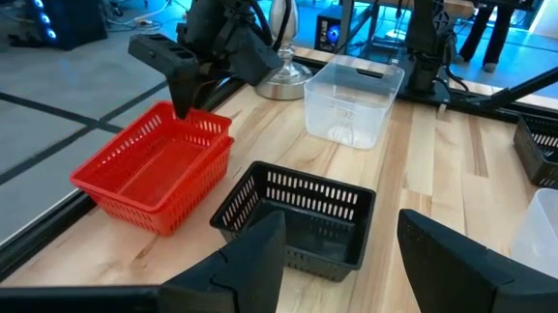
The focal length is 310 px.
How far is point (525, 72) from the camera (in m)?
3.225
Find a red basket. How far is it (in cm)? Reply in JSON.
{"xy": [153, 172], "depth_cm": 42.8}
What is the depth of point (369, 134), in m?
0.512
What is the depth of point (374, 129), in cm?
50.3
